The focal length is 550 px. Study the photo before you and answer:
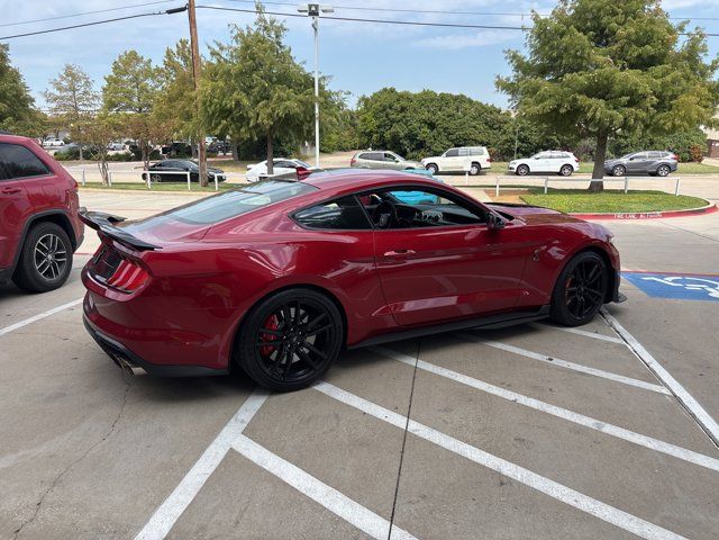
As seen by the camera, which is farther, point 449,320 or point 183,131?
point 183,131

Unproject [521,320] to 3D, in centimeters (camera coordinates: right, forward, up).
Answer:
(139, 474, -43)

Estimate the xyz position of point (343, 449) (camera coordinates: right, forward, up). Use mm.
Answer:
(-92, 3113, -1008)

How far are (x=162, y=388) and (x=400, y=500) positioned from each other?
2.00 metres

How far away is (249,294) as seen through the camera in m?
3.42

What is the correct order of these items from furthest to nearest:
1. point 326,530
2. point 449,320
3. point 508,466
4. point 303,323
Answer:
point 449,320 → point 303,323 → point 508,466 → point 326,530

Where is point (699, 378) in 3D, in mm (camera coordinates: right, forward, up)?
(2512, 4090, -801)

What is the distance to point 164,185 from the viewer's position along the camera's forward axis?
2780cm

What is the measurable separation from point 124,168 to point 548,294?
4939 centimetres

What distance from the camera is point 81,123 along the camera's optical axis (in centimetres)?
2558

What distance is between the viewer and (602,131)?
19.2m

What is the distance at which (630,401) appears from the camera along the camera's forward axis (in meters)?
3.71

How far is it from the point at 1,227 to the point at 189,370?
3.55m

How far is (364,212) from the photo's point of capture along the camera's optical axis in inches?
158

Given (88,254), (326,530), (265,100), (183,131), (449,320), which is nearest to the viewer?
(326,530)

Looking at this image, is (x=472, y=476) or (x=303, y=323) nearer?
(x=472, y=476)

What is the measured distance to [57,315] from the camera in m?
5.58

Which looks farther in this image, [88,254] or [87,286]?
[88,254]

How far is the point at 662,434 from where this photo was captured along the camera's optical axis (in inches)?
129

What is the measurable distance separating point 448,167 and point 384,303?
32.9 meters

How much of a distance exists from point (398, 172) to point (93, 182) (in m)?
29.8

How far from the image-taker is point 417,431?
3.30m

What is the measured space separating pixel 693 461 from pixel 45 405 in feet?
12.9
